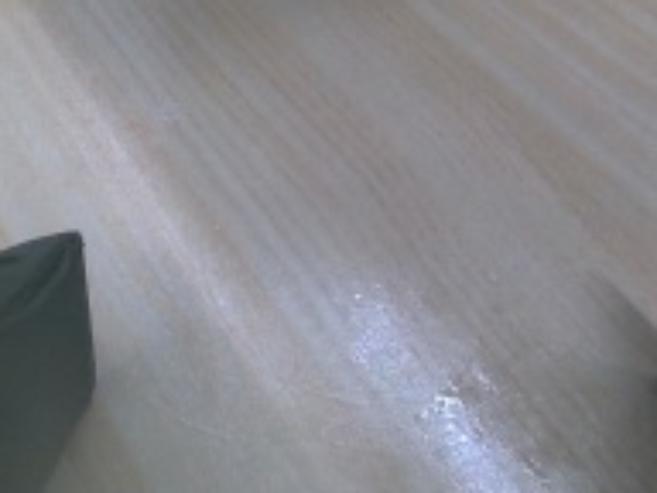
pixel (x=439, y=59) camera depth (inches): 5.1
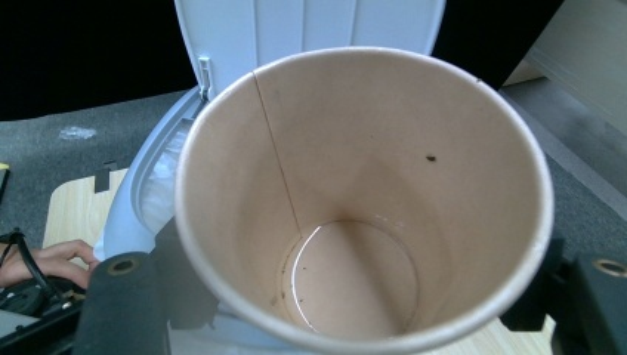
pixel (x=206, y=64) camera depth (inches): 9.4
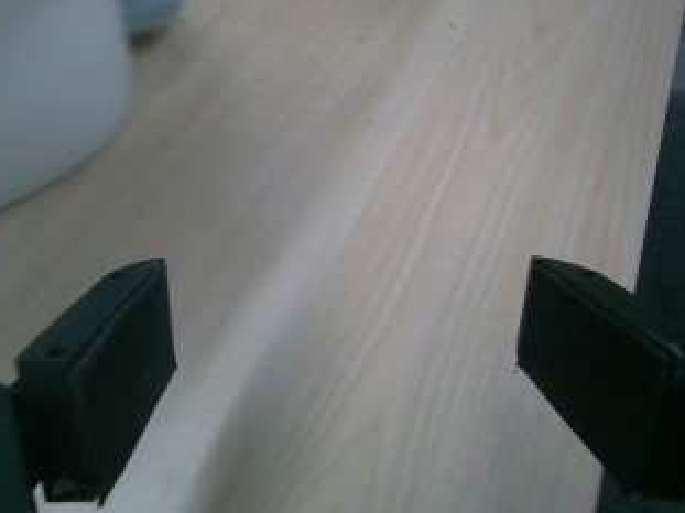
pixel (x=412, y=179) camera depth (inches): 8.1
